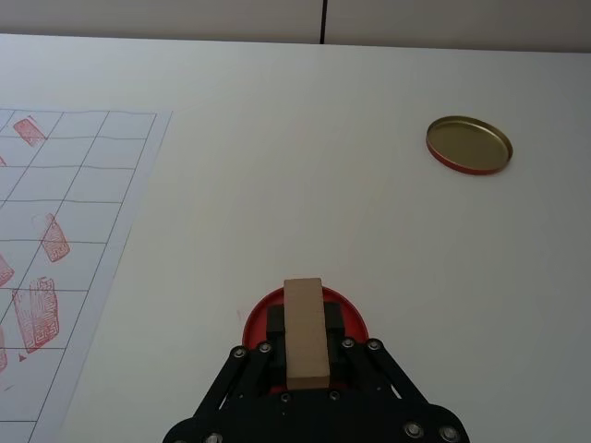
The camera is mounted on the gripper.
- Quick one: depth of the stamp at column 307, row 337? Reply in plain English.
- The stamp at column 307, row 337 sits 15.3 centimeters from the camera.
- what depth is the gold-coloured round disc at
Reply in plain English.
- In camera coordinates, the gold-coloured round disc has a depth of 29.2 centimeters.
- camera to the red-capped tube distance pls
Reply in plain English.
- I don't see a red-capped tube.
